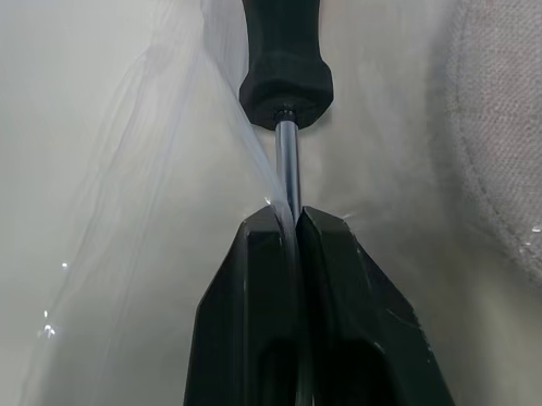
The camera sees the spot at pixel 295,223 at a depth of 93 mm.
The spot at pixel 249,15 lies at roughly 111 mm from the camera.
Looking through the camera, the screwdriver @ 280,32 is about 106 mm away.
